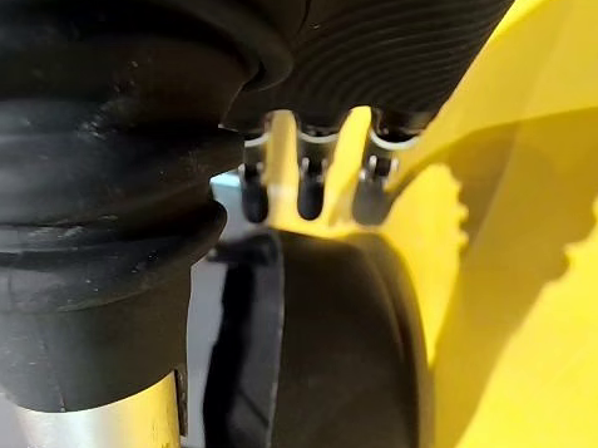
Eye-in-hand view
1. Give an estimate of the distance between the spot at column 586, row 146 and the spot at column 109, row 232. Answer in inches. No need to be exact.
6
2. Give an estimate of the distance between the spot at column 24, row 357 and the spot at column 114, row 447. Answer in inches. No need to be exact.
1
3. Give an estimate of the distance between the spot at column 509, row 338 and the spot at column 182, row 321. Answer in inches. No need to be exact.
5
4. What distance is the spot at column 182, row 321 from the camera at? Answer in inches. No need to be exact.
3
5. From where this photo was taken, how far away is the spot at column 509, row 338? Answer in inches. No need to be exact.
6
